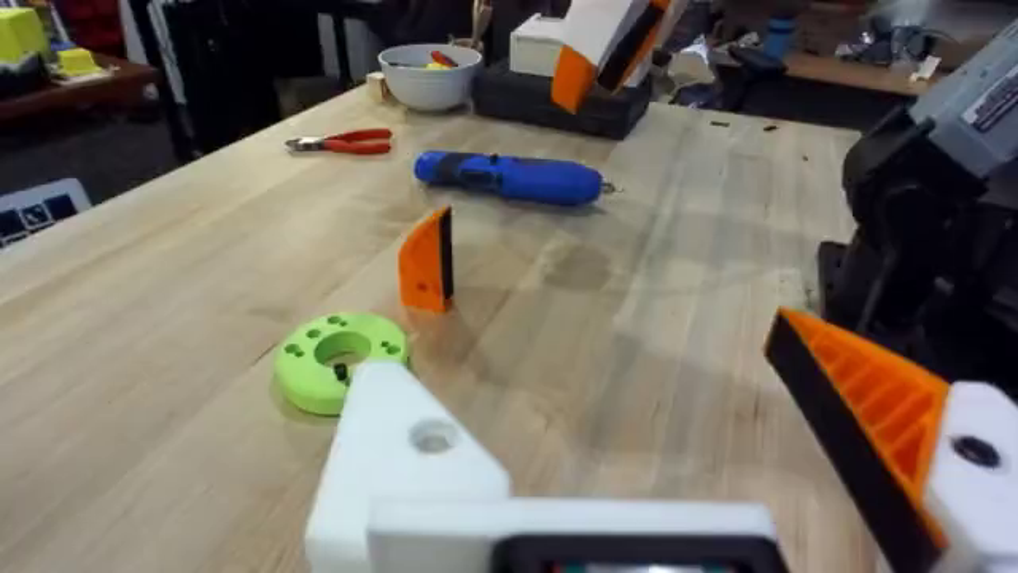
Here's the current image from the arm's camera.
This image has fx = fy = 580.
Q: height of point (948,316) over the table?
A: 4.1 centimeters
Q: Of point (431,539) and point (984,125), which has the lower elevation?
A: Point (984,125)
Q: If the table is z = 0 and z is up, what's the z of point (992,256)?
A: 9.1 centimeters
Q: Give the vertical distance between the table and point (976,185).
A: 13.4 centimeters
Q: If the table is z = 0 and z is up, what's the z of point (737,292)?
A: 0.0 centimeters
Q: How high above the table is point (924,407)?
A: 19.6 centimeters
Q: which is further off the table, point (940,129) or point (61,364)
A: Point (940,129)
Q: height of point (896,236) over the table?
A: 9.4 centimeters
